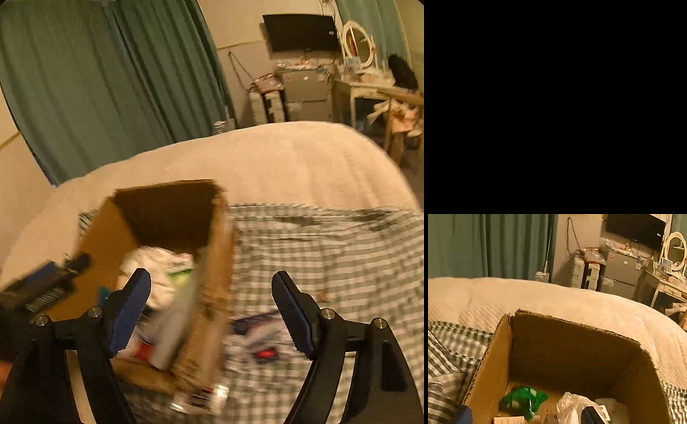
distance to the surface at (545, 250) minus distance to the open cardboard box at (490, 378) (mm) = 1874
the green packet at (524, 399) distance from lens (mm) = 244
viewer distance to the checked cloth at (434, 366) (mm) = 277
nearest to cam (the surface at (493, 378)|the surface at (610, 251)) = surface at (493, 378)
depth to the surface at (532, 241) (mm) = 2022
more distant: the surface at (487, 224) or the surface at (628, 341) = surface at (487, 224)
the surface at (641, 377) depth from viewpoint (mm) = 243
